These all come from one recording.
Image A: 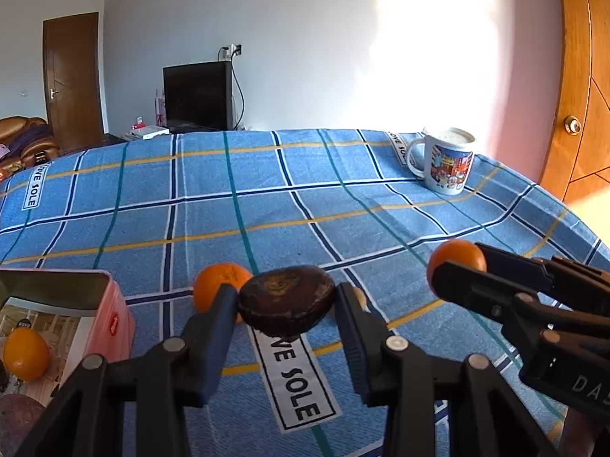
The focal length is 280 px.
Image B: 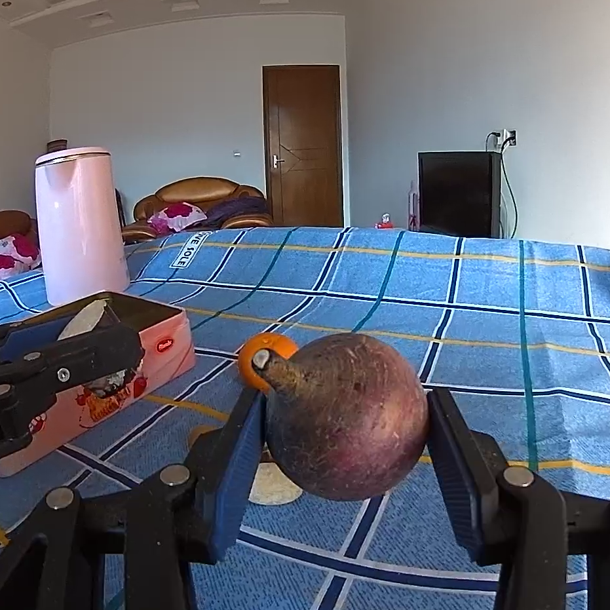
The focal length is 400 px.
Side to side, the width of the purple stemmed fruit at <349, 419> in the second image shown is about 4 cm.
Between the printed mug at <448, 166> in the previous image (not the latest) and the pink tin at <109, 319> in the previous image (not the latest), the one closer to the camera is the pink tin.
